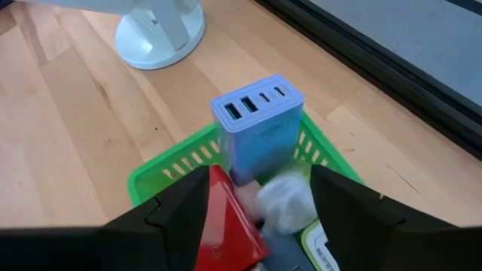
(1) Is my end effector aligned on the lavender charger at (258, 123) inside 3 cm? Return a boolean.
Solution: true
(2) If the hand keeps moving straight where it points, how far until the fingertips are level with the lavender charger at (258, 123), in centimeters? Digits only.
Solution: 2.0
